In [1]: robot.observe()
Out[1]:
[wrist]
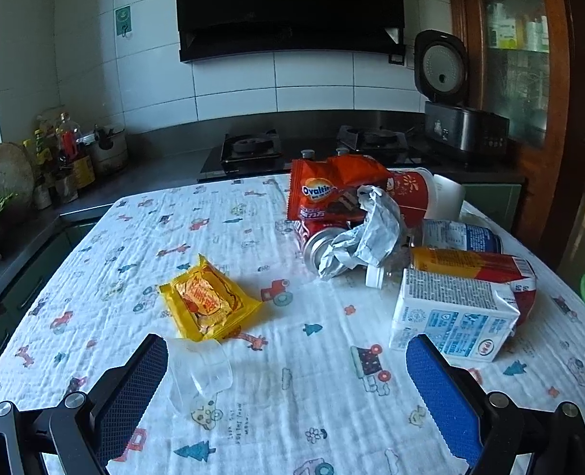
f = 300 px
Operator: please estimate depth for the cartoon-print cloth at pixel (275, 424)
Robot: 18.7 cm
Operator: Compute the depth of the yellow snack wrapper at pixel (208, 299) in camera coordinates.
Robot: 29.1 cm
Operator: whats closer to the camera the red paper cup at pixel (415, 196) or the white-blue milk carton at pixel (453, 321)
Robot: the white-blue milk carton
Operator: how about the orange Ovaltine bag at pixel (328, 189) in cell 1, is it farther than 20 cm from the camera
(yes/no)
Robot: yes
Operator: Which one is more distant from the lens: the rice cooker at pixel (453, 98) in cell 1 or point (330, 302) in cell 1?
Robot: the rice cooker at pixel (453, 98) in cell 1
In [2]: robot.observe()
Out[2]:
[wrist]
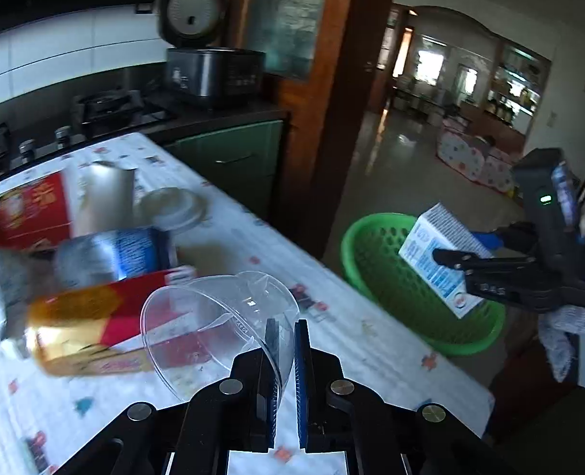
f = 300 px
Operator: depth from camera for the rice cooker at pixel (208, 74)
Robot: 70.9 cm
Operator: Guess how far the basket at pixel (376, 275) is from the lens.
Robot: 49.2 cm
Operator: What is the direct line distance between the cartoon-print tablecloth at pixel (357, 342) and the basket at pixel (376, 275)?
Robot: 25.9 cm
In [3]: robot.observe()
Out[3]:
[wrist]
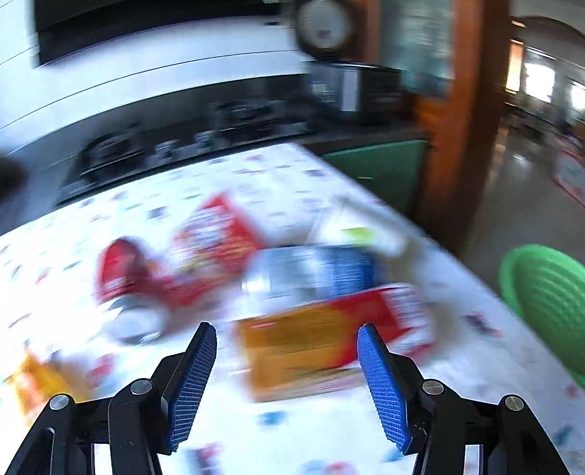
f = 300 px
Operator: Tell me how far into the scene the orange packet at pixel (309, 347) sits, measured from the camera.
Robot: 17.5 cm
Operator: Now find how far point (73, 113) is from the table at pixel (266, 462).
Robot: 114.4 cm
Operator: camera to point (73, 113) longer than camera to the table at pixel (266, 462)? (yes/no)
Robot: yes
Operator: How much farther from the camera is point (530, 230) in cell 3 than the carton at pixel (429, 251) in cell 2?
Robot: 141.2 cm
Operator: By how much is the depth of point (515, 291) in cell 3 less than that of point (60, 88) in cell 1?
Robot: 58.6 cm
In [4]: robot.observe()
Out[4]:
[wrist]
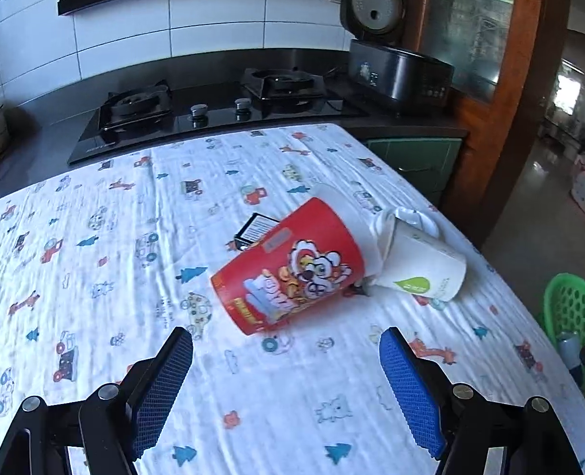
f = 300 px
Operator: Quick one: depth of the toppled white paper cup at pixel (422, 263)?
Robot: 23.9 cm
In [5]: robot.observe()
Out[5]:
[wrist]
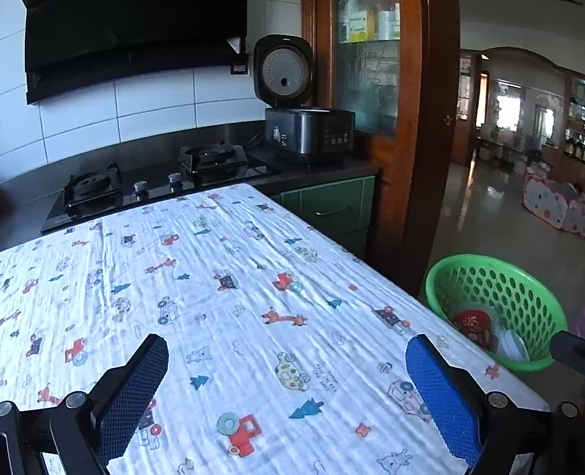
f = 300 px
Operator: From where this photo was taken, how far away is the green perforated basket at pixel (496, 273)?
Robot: 45.7 cm
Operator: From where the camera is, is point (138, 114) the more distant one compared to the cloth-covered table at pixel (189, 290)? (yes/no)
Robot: yes
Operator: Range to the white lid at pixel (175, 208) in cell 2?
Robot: 33.4 cm
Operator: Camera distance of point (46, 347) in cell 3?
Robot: 22.6 cm
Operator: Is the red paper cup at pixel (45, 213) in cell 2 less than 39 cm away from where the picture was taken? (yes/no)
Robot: yes
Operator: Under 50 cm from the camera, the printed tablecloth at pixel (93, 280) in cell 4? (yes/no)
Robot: yes
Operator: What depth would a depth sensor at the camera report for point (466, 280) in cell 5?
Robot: 48.1 cm
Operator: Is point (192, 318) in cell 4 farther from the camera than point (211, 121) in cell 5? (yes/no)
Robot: no
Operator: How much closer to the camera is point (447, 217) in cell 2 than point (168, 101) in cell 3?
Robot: 64.3 cm
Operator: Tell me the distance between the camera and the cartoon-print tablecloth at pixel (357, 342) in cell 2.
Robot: 24.9 cm
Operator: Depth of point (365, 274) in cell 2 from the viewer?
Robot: 46.9 cm
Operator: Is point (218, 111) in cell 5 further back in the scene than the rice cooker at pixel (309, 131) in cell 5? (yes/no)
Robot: yes
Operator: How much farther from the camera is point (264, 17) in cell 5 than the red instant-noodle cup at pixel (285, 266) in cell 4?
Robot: 83.7 cm
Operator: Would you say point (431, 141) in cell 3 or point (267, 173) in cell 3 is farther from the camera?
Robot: point (431, 141) in cell 3
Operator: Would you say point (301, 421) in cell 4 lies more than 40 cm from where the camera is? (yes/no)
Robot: no
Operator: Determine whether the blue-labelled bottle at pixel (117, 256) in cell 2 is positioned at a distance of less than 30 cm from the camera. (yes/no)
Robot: yes
